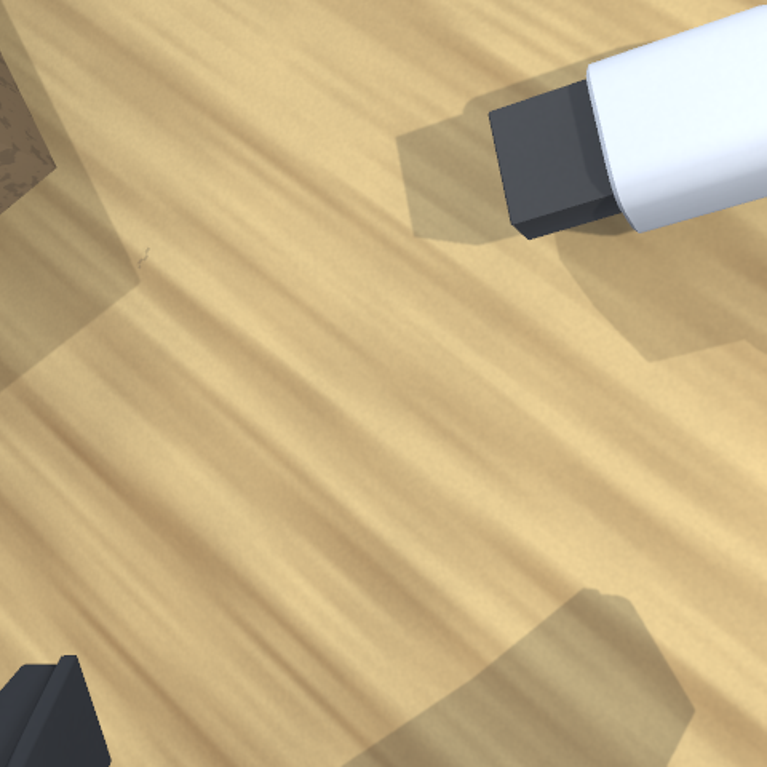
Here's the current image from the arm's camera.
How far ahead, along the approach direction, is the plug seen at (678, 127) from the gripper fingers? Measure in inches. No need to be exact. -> ~2 inches
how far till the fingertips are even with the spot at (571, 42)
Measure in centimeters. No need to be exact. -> ~8 centimeters
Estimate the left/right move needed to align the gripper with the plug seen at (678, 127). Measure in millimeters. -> right: 24 millimeters
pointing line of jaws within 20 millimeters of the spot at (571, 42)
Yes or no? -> no
